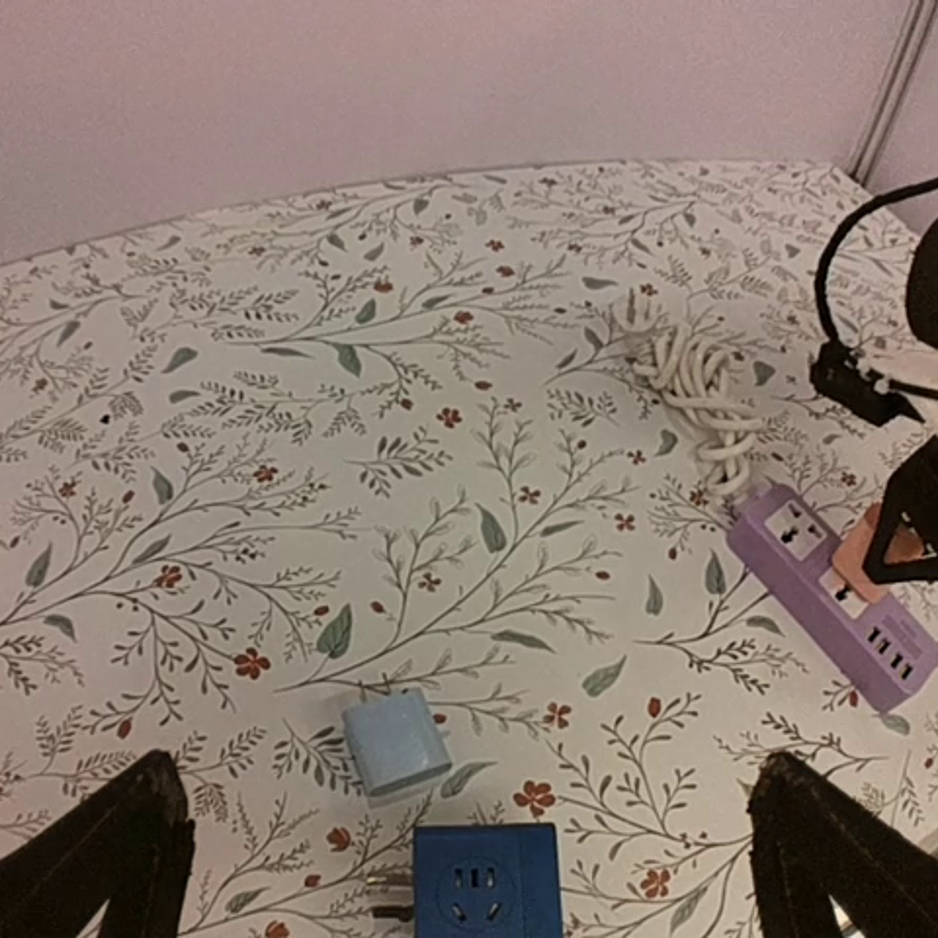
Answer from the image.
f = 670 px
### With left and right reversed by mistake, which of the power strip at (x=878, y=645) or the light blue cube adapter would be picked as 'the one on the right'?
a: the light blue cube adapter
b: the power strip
a

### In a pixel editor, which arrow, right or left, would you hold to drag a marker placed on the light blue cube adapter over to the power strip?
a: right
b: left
a

